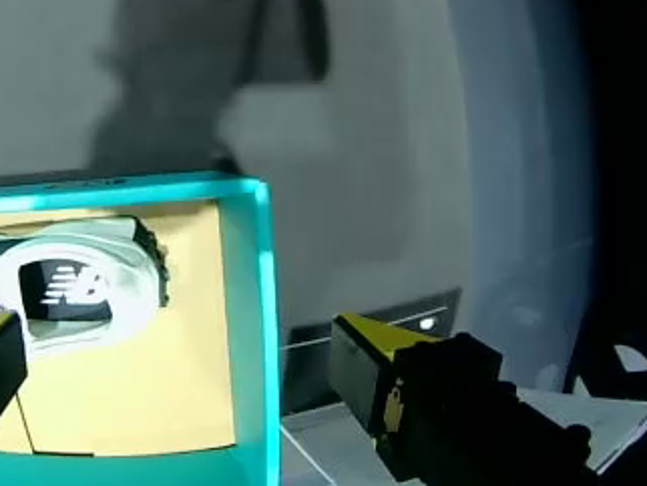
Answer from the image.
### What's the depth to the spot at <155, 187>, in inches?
Somewhere near 8.2 in.

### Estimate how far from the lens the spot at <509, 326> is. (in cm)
The depth is 172.2 cm.

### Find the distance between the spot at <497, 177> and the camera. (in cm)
156.0 cm or so.

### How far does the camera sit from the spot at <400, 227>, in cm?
Maybe 44.2 cm.

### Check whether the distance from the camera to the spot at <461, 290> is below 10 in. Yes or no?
no

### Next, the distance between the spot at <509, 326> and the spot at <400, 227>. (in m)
Best guess: 1.534 m.

